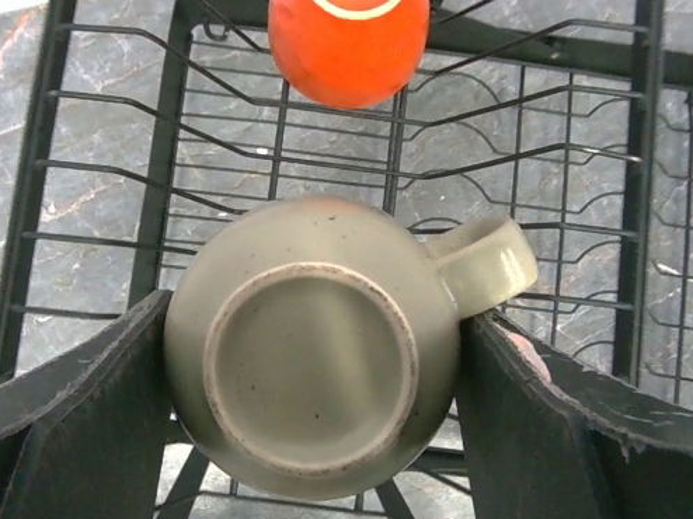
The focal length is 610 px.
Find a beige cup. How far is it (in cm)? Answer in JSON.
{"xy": [319, 307], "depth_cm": 11.0}
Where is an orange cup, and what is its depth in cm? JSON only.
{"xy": [348, 7], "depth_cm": 19.7}
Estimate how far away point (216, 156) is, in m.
0.440
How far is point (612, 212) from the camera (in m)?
0.439
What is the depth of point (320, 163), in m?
0.434
